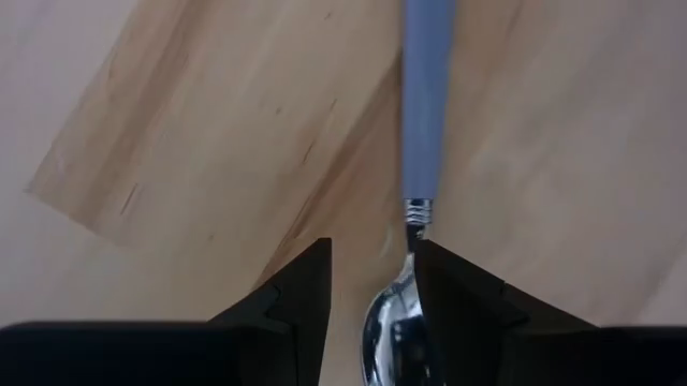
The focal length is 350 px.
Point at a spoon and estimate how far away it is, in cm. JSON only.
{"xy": [399, 358], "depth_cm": 12.6}
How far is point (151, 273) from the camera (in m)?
0.134
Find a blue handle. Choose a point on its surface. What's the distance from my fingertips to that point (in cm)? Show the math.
Where the fingertips would meet: pixel (377, 256), depth ≈ 11.0 cm
Blue handle: pixel (423, 159), depth ≈ 12.4 cm
Ahead = object depth - fingertip depth = 12.4 - 11.0 = 1.4 cm
Right of the fingertips ≈ 1.8 cm
Down from the fingertips ≈ -3.2 cm
Distance = √(ahead² + right² + down²) = √(1.4² + 1.8² + (-3.2)²) = 3.9 cm
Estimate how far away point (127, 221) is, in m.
0.133
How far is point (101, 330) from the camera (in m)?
0.034
